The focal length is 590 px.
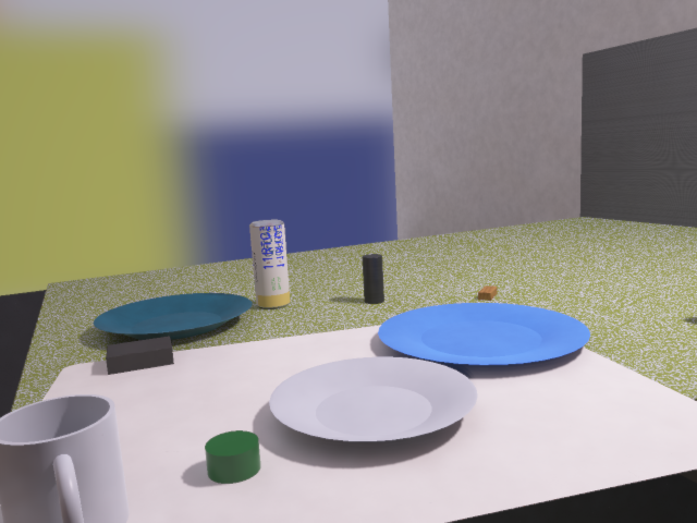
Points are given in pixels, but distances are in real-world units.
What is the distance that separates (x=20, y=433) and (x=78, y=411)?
0.04m

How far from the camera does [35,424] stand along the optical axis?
0.40 m

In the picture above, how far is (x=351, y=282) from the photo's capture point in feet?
3.51

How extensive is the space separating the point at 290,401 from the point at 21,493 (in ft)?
0.76

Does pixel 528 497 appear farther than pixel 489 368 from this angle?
No

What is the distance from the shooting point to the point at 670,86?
4.893 ft

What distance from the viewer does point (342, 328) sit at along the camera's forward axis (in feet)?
2.60

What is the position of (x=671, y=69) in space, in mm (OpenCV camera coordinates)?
(811, -483, 1483)

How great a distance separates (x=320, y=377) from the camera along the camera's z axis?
582mm

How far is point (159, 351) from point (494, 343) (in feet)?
1.27

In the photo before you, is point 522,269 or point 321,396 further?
point 522,269

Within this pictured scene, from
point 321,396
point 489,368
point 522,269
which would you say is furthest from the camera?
point 522,269

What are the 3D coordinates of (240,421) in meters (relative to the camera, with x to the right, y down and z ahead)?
(-0.097, 0.143, 0.527)

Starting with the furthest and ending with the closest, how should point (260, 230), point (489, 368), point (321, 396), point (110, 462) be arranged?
point (260, 230), point (489, 368), point (321, 396), point (110, 462)

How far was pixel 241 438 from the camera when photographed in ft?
1.47

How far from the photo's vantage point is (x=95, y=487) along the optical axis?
35.9cm

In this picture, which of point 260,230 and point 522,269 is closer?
point 260,230

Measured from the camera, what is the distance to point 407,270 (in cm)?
114.7

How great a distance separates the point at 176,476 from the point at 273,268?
1.579 feet

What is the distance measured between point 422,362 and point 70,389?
0.37m

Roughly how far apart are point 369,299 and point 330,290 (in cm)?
12.7

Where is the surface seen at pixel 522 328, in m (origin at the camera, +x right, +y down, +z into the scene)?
(0.216, 0.083, 0.733)

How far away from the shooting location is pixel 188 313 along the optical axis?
901mm
